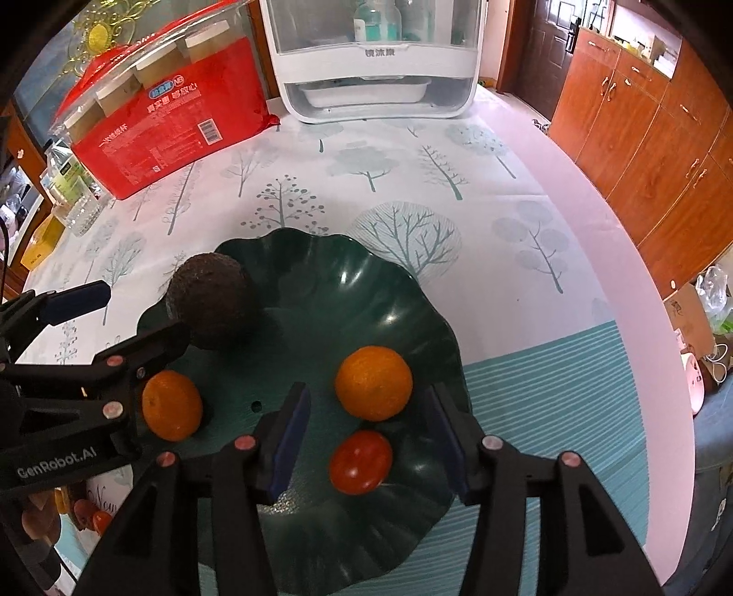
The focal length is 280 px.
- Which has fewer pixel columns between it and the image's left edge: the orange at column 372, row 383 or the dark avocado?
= the dark avocado
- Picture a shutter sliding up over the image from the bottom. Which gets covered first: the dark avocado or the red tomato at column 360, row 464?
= the red tomato
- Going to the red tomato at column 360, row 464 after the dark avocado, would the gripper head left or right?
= right
